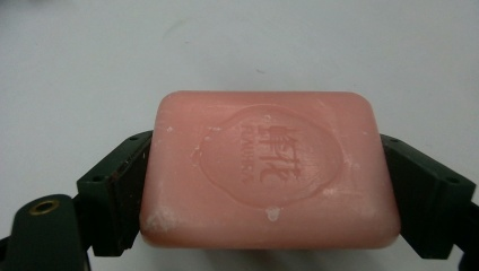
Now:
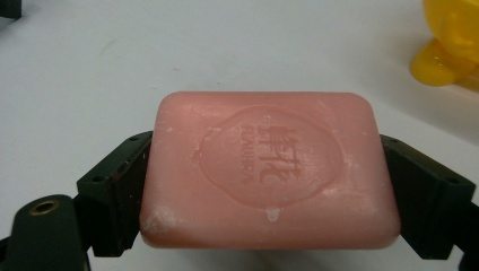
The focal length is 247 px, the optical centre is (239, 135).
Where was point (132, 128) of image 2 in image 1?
hidden
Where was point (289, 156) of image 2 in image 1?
moved
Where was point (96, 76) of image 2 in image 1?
[159, 64]
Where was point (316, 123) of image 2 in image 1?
moved
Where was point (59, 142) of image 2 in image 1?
[107, 144]
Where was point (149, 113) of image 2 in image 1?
hidden
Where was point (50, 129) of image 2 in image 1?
[97, 124]
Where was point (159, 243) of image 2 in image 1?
on the gripper
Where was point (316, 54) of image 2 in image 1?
[448, 84]
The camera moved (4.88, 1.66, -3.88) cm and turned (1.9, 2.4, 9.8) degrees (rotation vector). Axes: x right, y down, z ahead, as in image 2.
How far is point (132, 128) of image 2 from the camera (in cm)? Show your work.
In image 1: hidden, so can't triangulate
Depth ~ 16.6 cm
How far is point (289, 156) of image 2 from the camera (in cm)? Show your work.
In image 1: it moved, so can't triangulate
Depth ~ 7.4 cm
